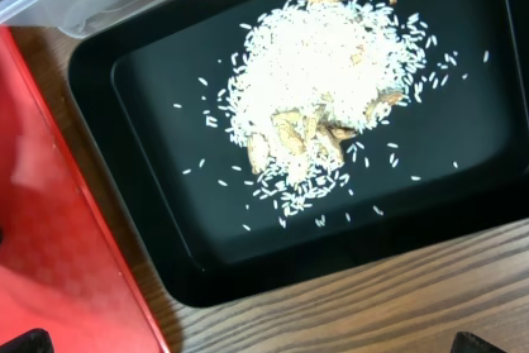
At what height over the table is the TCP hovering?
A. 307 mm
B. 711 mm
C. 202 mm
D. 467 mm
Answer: C
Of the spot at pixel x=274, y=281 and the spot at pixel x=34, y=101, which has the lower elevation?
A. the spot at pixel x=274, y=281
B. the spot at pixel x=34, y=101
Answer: B
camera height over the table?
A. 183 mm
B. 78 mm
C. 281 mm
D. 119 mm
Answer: C
